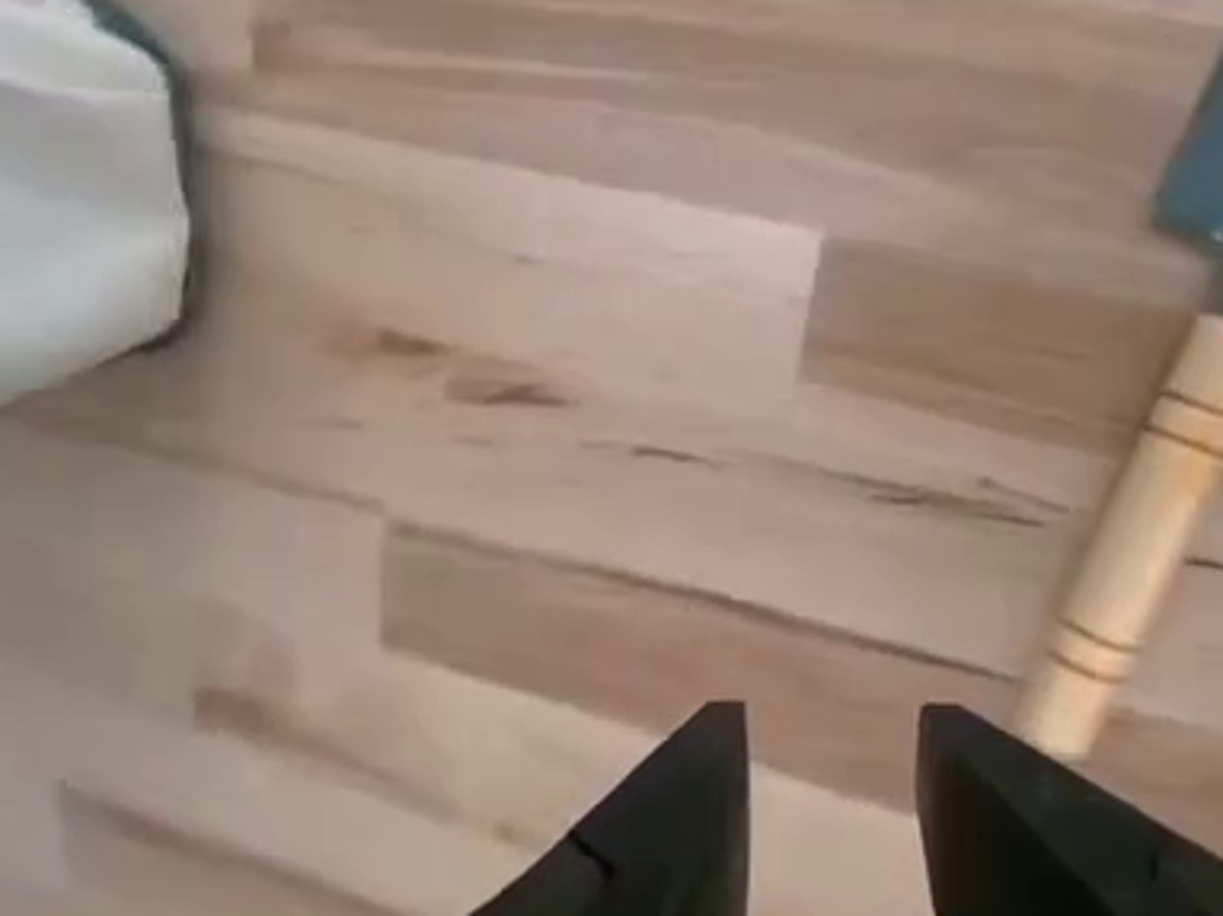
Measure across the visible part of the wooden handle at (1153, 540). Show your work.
Real size ≈ 1.7 cm
Endpoints: (1103, 516), (1183, 555)
Size in pixels = √((1183 − 1103)² + (555 − 516)²) = 89 px
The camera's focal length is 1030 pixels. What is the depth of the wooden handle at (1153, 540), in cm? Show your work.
Distance = focal length × real size ÷ size in pixels = 1030 × 1.7 ÷ 89 = 19.7 cm
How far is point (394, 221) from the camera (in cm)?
24.5
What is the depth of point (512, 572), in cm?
26.7
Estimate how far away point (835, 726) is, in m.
0.256
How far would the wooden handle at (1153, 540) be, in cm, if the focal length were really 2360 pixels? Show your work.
Distance = focal length × real size ÷ size in pixels = 2360 × 1.7 ÷ 89 = 45.1 cm
